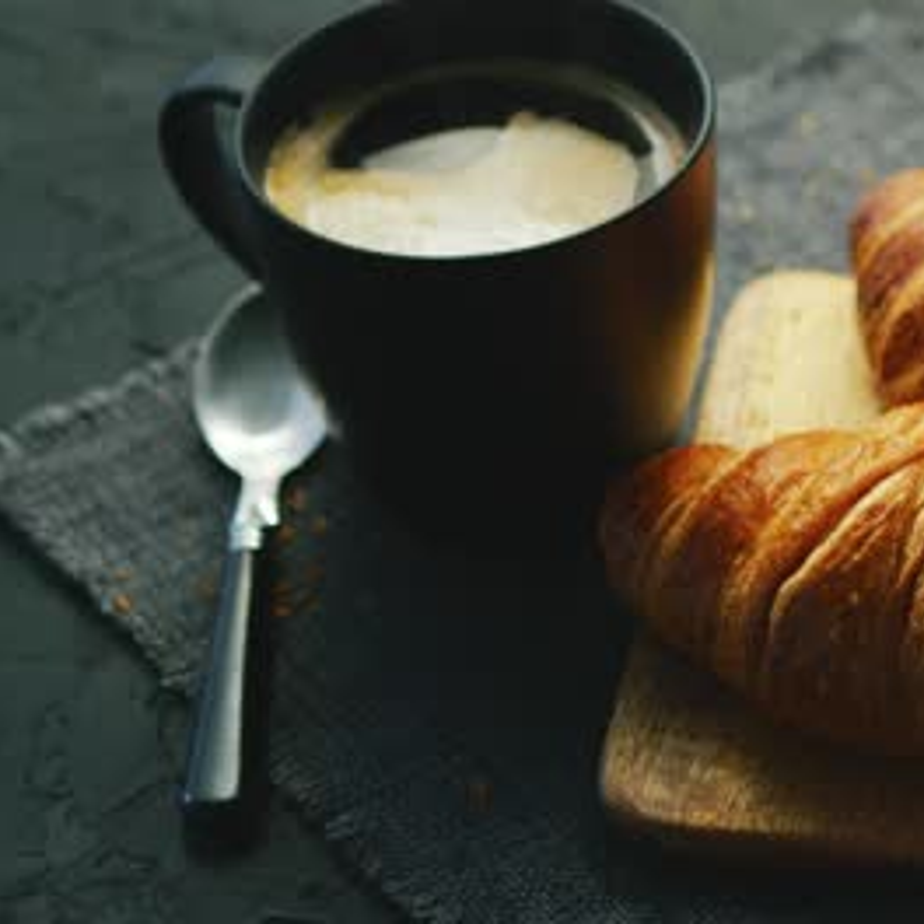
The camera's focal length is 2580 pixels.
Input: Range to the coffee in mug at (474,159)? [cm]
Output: 54.0 cm, roughly.
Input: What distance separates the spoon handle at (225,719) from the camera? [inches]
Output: Estimated at 20.6 in.
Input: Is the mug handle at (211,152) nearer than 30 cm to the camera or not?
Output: no
